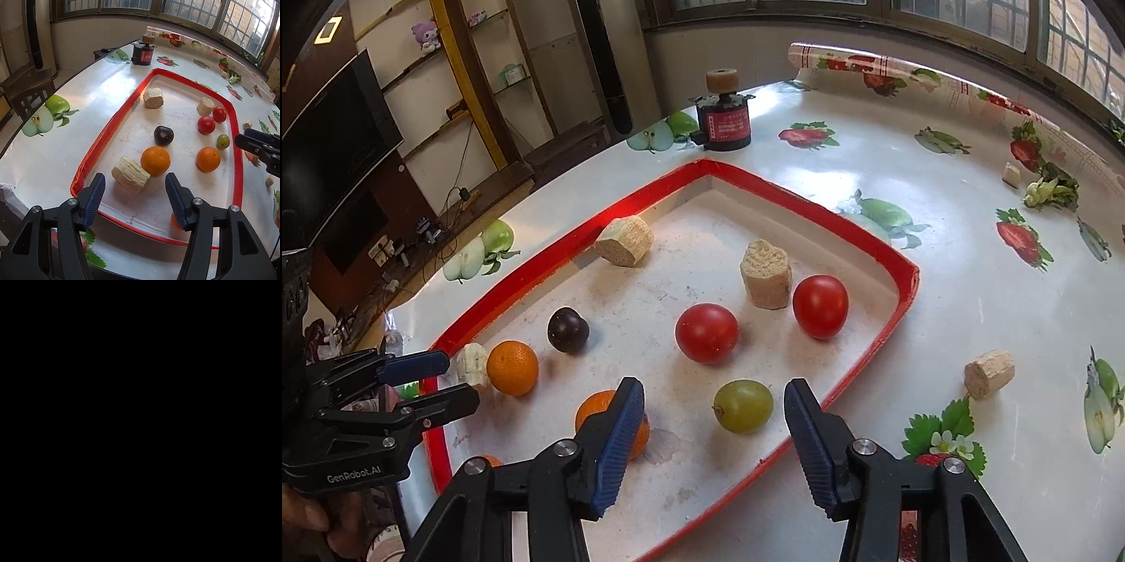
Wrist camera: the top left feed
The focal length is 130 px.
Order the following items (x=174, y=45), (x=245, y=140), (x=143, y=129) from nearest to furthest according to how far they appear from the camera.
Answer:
1. (x=245, y=140)
2. (x=143, y=129)
3. (x=174, y=45)

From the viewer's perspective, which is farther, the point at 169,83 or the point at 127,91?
the point at 169,83

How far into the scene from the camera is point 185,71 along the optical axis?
36.7 centimetres

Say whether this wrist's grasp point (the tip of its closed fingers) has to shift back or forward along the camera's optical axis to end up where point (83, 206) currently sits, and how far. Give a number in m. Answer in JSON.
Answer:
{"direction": "back", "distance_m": 0.059}

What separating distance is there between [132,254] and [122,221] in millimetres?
41

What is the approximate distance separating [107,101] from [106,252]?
8.98 inches

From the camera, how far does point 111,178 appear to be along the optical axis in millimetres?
151

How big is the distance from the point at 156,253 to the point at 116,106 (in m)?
0.225

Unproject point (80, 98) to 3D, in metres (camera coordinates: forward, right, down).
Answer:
(0.213, -0.107, -0.074)

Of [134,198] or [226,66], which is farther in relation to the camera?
[226,66]

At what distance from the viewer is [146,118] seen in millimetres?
215

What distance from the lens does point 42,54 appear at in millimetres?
1062

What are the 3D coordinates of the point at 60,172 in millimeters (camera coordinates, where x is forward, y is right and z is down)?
(141, -100, 41)

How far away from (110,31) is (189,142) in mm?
1526

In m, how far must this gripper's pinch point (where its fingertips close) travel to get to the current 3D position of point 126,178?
0.009

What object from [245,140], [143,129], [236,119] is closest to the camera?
[245,140]

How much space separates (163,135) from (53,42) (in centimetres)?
209.3

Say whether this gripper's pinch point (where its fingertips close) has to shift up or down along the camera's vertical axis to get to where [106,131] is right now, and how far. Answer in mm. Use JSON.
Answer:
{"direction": "up", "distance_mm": 47}

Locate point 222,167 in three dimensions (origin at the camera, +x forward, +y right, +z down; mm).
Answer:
(187, 138, 45)

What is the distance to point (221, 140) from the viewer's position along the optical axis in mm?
196

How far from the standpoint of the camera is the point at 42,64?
45.61 inches

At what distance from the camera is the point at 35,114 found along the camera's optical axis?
160 mm

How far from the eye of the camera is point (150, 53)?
1.015ft

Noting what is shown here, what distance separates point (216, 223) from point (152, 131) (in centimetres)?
15.7

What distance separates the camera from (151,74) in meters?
0.252

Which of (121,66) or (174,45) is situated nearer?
(121,66)

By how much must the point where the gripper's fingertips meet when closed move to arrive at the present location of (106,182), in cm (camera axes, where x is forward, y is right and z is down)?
(1.7, -3.4, 1.4)
